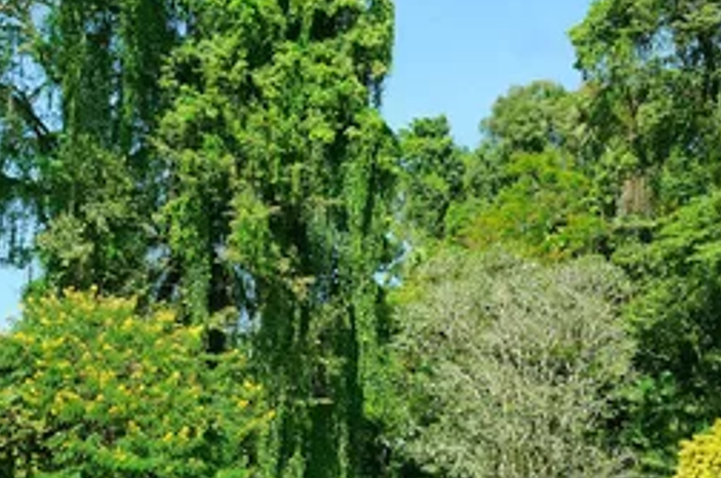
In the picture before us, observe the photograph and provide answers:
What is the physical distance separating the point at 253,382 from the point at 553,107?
3329cm

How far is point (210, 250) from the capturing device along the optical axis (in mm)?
43666

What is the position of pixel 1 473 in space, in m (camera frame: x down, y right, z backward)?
(6.29, -9.58, -37.43)

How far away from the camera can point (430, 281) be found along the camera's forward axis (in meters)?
49.5

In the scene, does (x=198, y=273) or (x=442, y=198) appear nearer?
(x=198, y=273)

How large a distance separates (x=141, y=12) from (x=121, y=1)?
71 centimetres

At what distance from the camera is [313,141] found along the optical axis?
43.8m

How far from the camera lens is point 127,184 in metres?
43.8

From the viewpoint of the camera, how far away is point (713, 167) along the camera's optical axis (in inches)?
1750

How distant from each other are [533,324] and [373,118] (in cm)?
841

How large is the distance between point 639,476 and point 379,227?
11.8 meters

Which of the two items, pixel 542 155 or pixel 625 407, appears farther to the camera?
pixel 542 155

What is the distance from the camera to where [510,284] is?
148 feet

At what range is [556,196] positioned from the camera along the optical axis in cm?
5788

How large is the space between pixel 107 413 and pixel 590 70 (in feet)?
72.2

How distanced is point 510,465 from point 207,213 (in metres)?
12.3

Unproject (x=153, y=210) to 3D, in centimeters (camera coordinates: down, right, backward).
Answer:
(-91, -667, -4516)

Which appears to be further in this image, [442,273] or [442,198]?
[442,198]

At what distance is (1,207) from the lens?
4526cm

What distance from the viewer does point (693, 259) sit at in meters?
43.0

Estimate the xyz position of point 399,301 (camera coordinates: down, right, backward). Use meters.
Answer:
(2.30, 1.42, -50.40)
